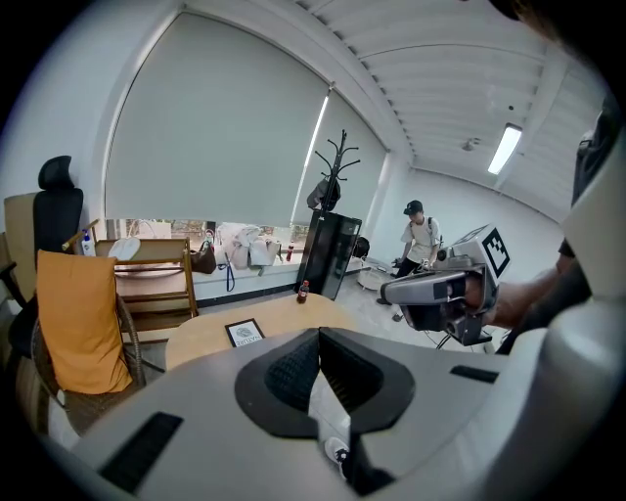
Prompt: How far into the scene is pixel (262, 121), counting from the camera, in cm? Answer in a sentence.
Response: The distance between the lens and pixel (262, 121) is 102 cm.

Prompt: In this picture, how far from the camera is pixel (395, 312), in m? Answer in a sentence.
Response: Seen from the camera, pixel (395, 312) lies at a depth of 1.95 m.

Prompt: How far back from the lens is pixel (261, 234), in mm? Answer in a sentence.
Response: The camera sees pixel (261, 234) at a depth of 1539 mm.

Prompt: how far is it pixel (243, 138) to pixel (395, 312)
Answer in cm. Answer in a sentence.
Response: A string stretched from pixel (243, 138) to pixel (395, 312) would measure 276 cm.

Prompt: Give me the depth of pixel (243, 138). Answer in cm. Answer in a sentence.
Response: Along the camera's viewing axis, pixel (243, 138) is 100 cm out.

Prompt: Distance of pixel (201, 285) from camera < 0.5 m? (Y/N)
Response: N

